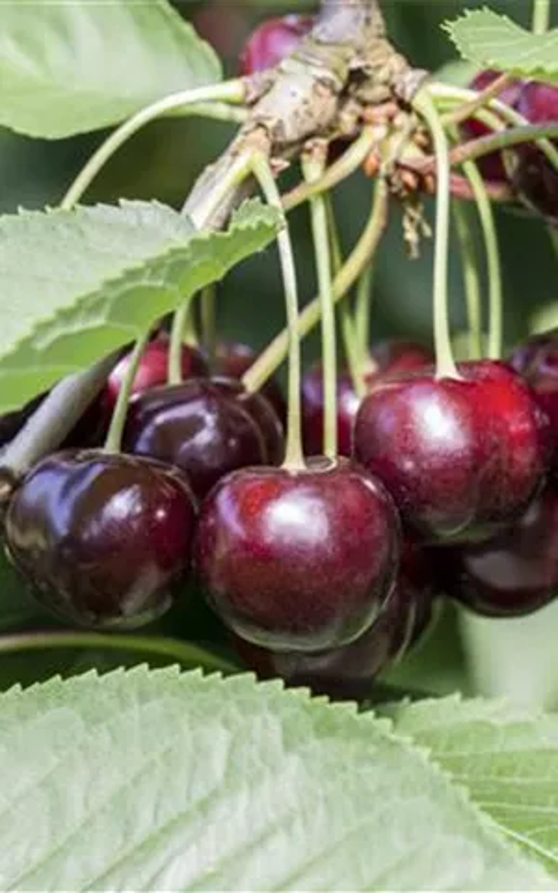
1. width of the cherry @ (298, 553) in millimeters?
25 millimetres.
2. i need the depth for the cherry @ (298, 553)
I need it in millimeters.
373 millimetres.
